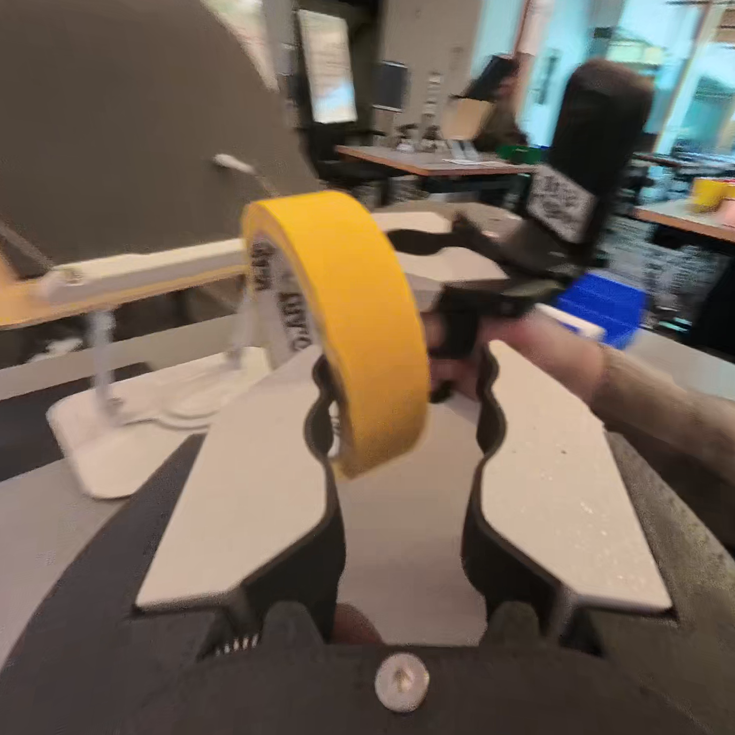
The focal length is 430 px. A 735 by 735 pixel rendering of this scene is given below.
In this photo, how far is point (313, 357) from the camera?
11.8 centimetres

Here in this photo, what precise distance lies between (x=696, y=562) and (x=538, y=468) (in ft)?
0.09

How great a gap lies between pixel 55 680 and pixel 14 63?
1.376ft

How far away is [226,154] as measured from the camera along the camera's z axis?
16.13 inches

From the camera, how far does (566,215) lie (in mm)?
230

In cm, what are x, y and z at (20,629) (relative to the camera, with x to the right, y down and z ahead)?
(-20.7, 15.8, 27.5)

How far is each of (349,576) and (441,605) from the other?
6.8 cm

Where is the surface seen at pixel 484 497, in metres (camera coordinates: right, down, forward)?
(0.021, 0.023, 0.074)

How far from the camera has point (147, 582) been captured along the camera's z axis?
65 millimetres

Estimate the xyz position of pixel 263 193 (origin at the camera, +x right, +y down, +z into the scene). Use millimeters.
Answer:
(-93, -162, 417)

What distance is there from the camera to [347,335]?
10.9cm

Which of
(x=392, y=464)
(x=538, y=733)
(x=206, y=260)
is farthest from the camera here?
(x=392, y=464)

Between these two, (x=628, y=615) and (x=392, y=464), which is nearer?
(x=628, y=615)

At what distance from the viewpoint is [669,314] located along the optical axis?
8.852ft

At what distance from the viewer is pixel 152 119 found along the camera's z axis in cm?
37.8

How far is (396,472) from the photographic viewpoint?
401 millimetres

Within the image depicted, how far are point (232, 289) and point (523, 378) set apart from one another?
2.60m

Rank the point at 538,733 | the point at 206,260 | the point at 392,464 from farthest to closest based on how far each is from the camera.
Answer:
1. the point at 392,464
2. the point at 206,260
3. the point at 538,733

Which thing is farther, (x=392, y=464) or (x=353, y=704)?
(x=392, y=464)

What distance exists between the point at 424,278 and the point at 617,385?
176mm

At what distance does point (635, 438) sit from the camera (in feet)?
0.92

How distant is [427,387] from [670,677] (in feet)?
0.27
